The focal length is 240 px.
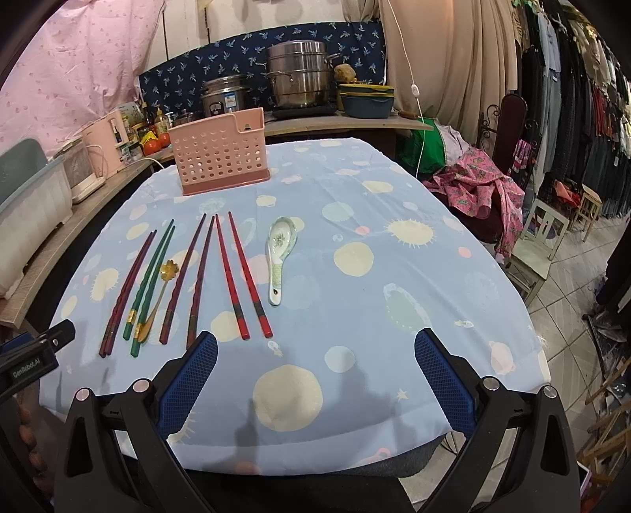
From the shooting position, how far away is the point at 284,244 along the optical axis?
0.30 m

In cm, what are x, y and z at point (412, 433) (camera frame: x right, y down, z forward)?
(7.2, 12.7, 14.3)

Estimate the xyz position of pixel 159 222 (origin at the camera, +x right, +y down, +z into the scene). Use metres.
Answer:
(-0.288, -0.078, 0.374)

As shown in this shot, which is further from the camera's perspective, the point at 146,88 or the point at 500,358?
the point at 146,88

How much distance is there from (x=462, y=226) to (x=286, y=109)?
92.4 cm

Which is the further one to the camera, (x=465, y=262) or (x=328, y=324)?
(x=465, y=262)

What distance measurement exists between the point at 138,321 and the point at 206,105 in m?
1.10

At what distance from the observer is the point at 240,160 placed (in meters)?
0.42

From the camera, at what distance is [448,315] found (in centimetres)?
21.2

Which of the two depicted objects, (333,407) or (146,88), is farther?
(146,88)

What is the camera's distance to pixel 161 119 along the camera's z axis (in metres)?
0.94

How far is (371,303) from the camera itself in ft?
0.75

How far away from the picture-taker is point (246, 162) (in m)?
0.43

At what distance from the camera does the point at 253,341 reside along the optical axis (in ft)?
0.67

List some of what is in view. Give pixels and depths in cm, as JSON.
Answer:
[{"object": "white ceramic spoon", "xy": [279, 252], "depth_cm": 29.0}]

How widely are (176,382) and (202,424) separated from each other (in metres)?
0.12

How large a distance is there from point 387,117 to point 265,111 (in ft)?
2.44

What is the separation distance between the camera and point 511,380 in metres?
0.16
